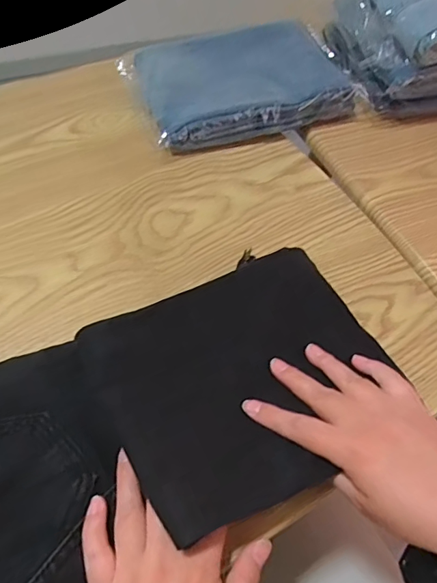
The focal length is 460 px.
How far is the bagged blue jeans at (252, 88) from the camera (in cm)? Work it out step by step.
Endpoints: (141, 106), (342, 69)
True span ≈ 25.0 cm
Span in the image = √((342 - 141)² + (106 - 69)²) = 204 px
Depth = focal length × true span / span in the image = 460 × 25.0 / 204 = 56.4 cm
